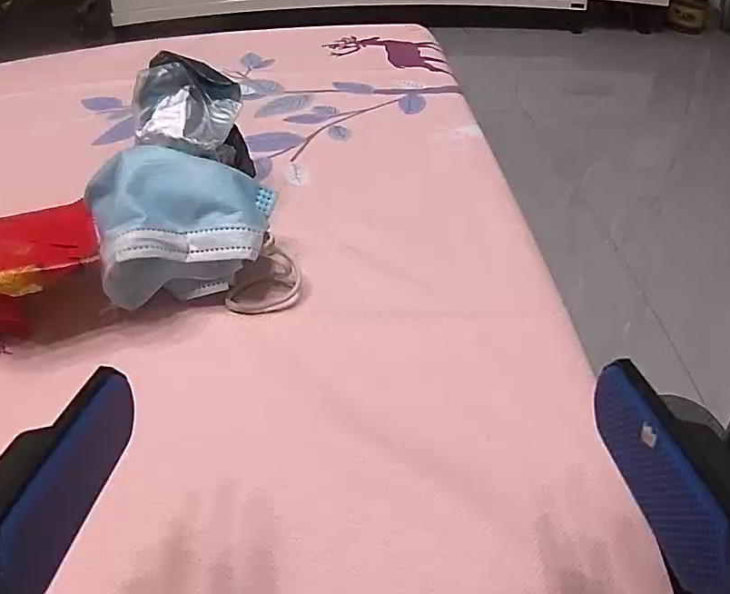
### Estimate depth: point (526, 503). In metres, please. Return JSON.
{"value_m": 0.156}

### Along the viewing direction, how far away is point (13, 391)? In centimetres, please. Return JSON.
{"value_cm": 18.3}

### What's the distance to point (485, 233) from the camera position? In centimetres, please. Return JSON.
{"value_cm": 25.0}

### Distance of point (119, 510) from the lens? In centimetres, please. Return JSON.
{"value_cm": 15.4}

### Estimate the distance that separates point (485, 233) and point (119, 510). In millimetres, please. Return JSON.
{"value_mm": 189}

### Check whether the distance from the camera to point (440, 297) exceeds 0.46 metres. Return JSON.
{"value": false}

